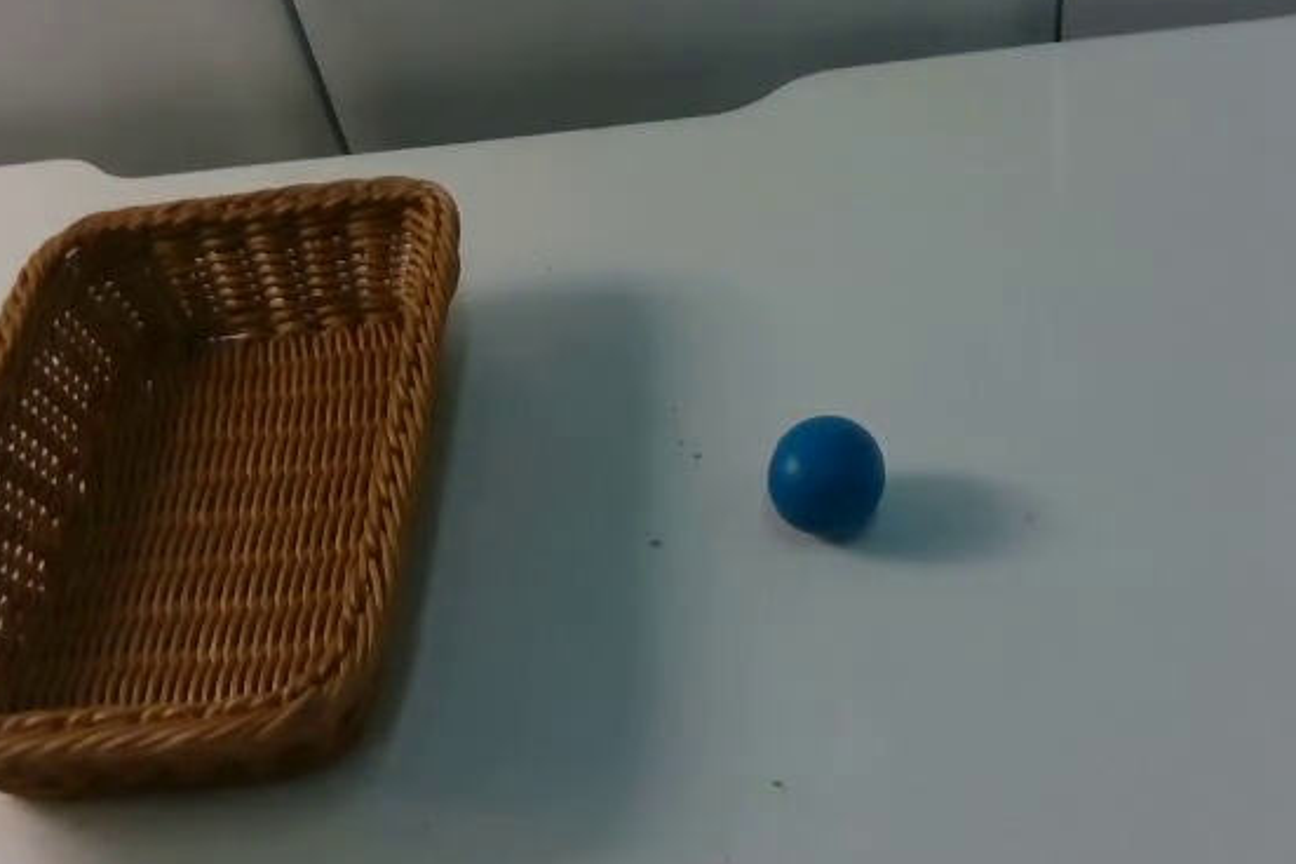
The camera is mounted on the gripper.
To drag the basket near (x=428, y=339) toward the centre of the photo, which way should it be pulled, right or left? -> right
Should a person facing the camera turn left to look at the basket near (x=428, y=339)? -> no
